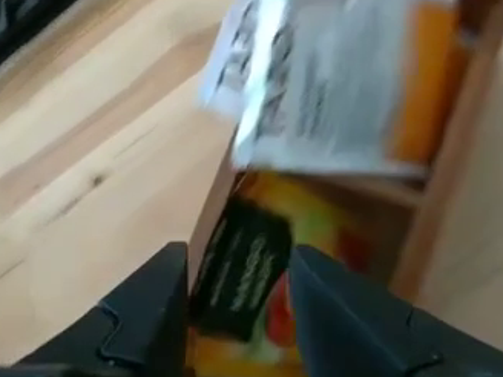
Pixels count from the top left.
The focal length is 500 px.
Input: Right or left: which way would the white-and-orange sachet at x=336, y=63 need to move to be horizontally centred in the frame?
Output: left
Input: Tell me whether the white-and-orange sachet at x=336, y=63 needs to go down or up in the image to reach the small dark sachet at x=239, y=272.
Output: down
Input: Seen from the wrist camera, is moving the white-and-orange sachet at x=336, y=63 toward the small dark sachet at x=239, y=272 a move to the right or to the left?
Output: left
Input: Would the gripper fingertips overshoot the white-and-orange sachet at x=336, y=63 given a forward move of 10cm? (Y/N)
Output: Y
